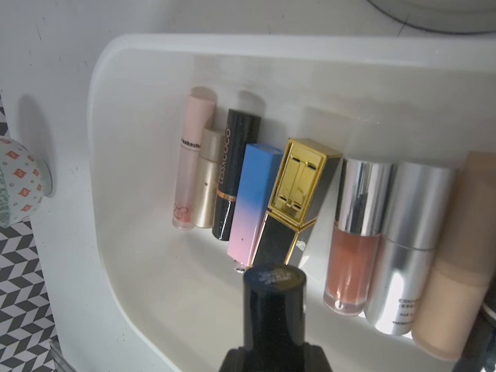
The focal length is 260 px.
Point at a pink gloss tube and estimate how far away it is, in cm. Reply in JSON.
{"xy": [199, 109], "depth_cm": 17.1}
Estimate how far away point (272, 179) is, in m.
0.15
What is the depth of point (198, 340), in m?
0.17
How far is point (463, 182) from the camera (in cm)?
10.7
